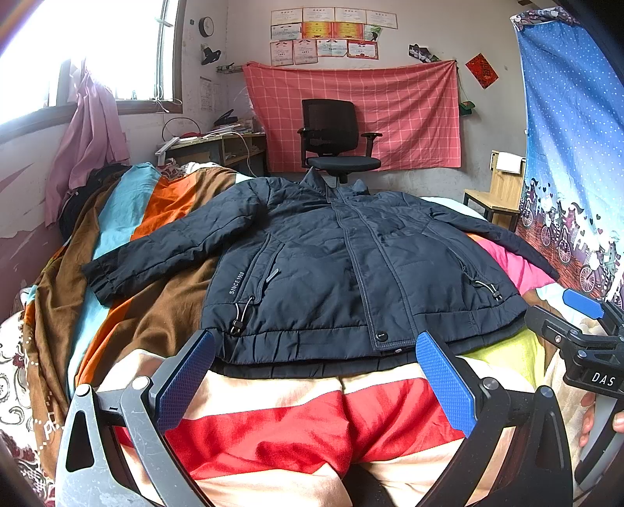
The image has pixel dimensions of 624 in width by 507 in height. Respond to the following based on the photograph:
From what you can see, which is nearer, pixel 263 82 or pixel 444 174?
pixel 263 82

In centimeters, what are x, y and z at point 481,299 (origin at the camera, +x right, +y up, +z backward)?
(19.3, -4.2, -22.5)

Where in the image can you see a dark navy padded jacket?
(343, 269)

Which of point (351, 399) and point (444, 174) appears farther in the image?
point (444, 174)

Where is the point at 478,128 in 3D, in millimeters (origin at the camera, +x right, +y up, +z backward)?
(1547, 1276, -1591)

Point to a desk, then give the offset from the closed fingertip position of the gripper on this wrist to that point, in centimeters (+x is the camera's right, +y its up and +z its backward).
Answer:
(218, 148), offset (-42.0, 53.5, -76.5)

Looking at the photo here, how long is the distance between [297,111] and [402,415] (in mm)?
2030

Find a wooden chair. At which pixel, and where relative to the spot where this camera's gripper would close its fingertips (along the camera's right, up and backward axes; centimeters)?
(495, 195), offset (122.8, 49.3, -109.6)

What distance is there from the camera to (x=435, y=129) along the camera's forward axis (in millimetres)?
1684

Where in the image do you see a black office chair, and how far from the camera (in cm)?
[335, 140], 165.9 cm

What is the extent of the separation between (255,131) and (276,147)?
0.757 feet

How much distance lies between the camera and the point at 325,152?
1.739 metres

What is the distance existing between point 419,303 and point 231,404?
0.647ft

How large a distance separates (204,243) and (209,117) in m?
1.656

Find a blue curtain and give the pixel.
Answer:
(569, 156)

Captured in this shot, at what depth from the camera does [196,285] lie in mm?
290

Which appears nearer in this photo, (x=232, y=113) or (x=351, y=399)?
(x=351, y=399)

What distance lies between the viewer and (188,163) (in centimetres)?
82.5

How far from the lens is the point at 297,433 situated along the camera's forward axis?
0.134m

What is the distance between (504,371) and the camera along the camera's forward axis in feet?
0.536

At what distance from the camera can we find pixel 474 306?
0.217 meters

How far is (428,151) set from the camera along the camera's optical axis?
1797 mm
